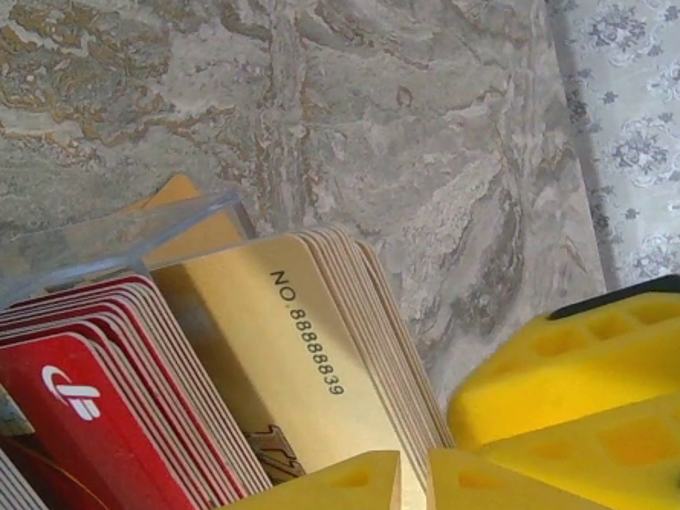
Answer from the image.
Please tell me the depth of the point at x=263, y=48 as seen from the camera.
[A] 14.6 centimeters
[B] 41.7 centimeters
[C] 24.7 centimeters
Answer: [C]
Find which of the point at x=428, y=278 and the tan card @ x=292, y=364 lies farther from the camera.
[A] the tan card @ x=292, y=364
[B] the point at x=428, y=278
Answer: [B]
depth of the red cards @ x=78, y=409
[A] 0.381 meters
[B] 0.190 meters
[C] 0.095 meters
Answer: [C]
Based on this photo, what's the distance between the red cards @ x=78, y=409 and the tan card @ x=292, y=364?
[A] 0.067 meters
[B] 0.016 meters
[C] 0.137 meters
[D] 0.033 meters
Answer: [D]
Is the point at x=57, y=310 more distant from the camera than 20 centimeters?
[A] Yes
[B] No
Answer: [B]
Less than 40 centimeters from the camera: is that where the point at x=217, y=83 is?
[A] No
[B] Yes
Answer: [B]
